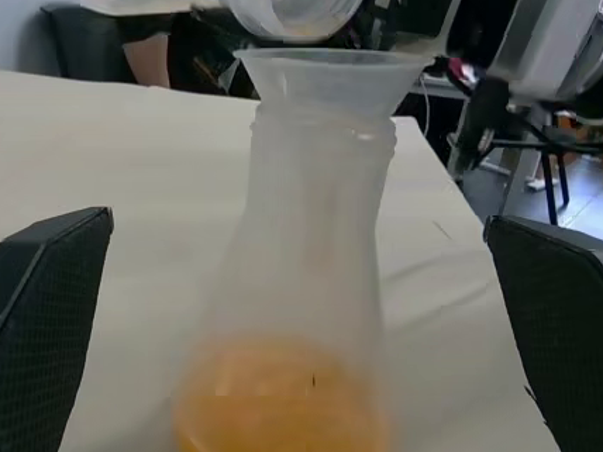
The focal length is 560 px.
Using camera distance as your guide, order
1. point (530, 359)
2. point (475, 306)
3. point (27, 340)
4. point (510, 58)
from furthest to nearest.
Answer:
point (475, 306)
point (510, 58)
point (530, 359)
point (27, 340)

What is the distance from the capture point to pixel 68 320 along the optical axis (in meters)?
0.077

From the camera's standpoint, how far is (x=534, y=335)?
8.7 cm

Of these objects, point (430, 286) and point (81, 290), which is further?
point (430, 286)

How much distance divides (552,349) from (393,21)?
0.143m

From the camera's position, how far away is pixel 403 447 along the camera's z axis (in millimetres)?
216

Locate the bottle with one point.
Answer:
[299, 279]

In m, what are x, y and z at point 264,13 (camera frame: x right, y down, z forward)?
(-0.012, -0.068, 0.174)

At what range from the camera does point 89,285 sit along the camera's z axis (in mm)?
86

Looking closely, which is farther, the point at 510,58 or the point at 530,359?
the point at 510,58

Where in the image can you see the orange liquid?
(282,432)

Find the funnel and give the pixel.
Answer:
(320,82)

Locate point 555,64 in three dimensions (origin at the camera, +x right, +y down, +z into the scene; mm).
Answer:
(88, -56, 195)

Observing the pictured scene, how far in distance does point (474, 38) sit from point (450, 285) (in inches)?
7.15

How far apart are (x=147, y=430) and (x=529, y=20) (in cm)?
19.6

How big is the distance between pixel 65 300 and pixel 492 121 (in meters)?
0.194

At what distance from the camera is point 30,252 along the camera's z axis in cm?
7.0

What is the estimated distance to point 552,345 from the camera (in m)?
0.082

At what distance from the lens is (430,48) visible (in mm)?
205

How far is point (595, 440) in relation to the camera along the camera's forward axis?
74 mm
